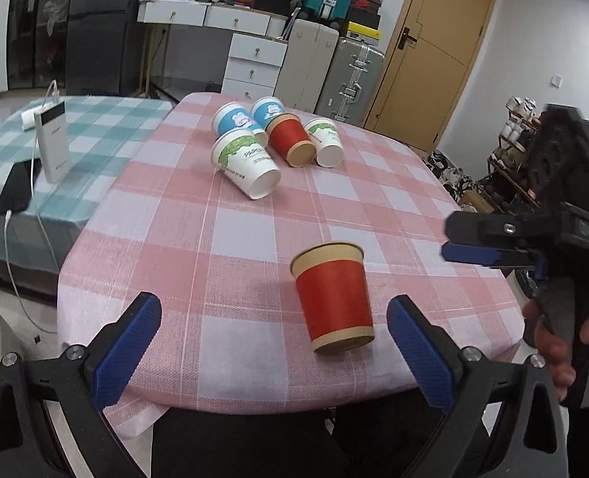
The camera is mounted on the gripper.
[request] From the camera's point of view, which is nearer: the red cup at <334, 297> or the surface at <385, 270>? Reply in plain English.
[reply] The red cup at <334, 297>, I think.
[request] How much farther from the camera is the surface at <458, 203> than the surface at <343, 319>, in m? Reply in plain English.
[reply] About 1.445 m.
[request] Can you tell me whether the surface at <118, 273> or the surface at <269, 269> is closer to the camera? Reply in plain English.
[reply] The surface at <118, 273> is closest.
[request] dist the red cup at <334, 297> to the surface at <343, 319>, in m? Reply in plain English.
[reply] Roughly 0.020 m in a straight line.
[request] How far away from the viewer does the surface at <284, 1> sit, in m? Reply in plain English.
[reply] I'd estimate 1.209 m.
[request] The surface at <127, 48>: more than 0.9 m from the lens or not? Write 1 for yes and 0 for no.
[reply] 1
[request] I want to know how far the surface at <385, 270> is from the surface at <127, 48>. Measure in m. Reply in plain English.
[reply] My estimate is 1.970 m.
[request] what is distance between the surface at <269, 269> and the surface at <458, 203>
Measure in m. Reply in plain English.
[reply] The distance is about 1.825 m.
